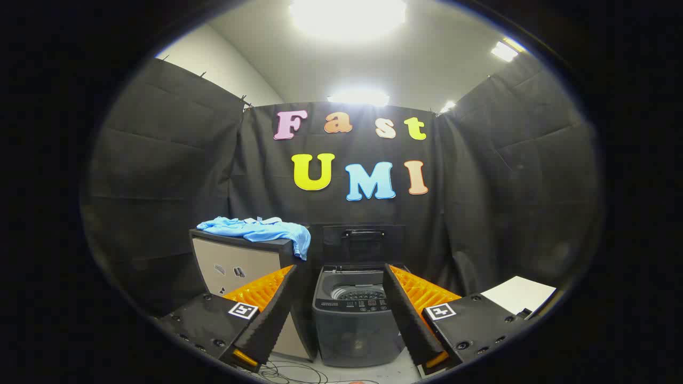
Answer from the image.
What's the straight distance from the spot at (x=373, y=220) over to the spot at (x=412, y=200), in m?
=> 0.3 metres
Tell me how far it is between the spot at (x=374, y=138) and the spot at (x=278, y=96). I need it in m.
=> 2.2 metres
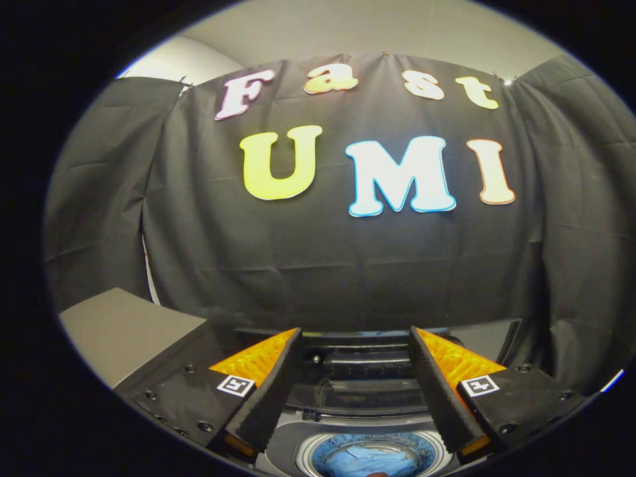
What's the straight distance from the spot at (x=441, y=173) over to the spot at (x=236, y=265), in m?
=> 0.8 metres
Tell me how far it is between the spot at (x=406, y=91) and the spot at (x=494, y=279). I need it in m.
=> 0.9 metres
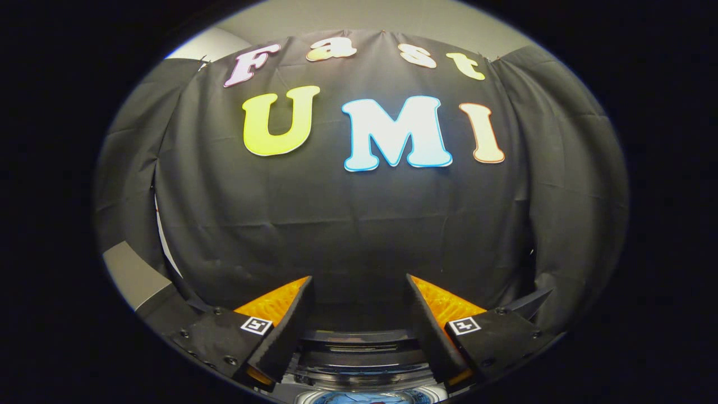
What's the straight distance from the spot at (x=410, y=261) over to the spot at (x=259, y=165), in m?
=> 0.7 metres
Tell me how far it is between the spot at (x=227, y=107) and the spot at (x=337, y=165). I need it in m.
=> 0.6 metres
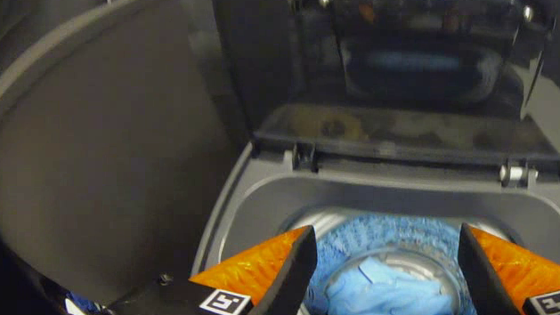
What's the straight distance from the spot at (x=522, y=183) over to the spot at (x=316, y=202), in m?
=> 0.2 metres
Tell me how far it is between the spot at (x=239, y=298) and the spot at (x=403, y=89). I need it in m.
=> 0.2 metres
